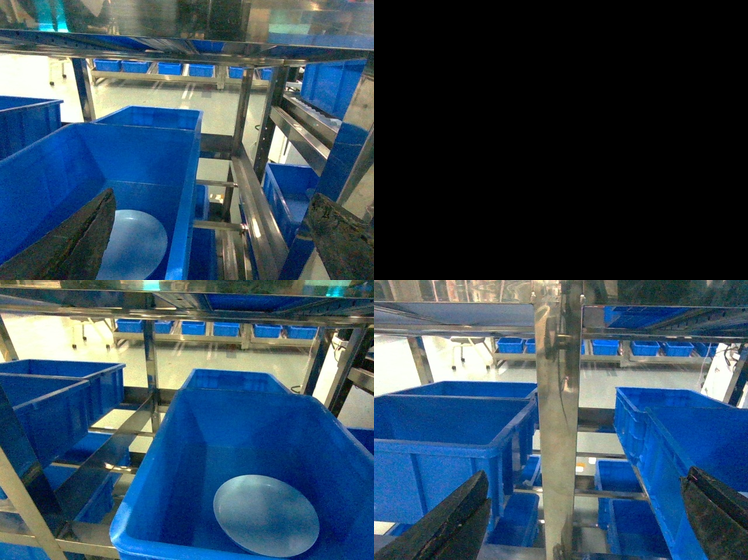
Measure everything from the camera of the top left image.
> Work out how far the gripper fingertips are from the tray near (131, 245).
0.39 metres, roughly.
